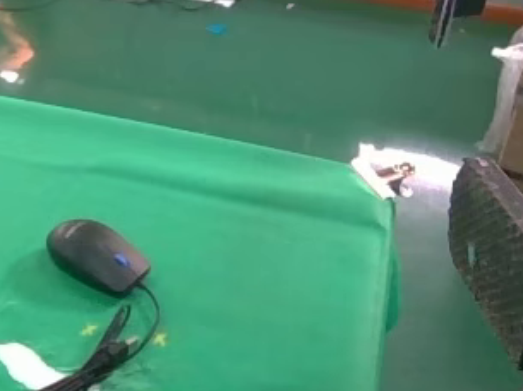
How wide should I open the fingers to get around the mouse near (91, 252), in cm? 5.9 cm.
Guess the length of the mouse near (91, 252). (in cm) 9.7 cm.
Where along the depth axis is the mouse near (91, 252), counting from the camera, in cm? 70.5 cm.
